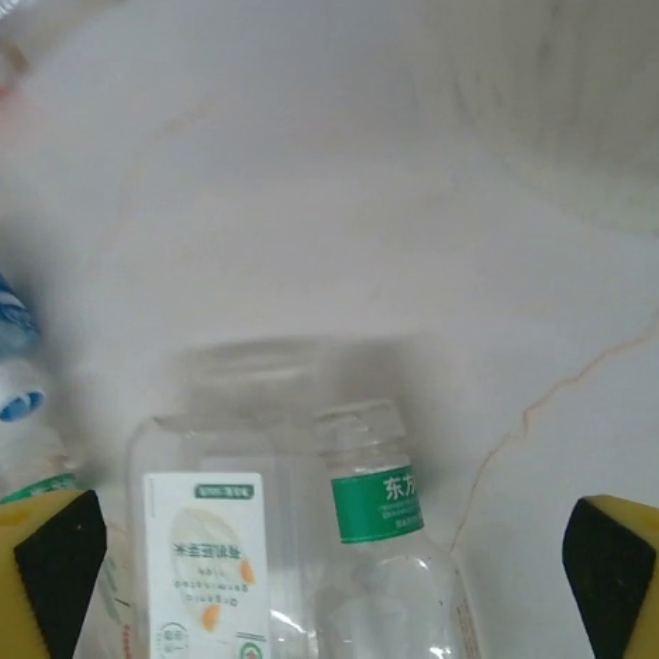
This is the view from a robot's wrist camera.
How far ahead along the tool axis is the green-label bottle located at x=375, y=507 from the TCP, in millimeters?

About 101 mm.

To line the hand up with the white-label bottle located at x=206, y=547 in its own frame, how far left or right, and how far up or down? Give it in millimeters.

It's 55 mm to the left and 126 mm down.

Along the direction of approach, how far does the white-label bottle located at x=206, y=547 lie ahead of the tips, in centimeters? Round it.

10 cm ahead.

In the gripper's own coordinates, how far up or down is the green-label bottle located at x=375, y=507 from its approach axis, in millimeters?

For the arm to point straight at the green-label bottle located at x=375, y=507, its up/down shift in the gripper frame is 99 mm down.

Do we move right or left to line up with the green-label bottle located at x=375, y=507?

Going by the photo, right.

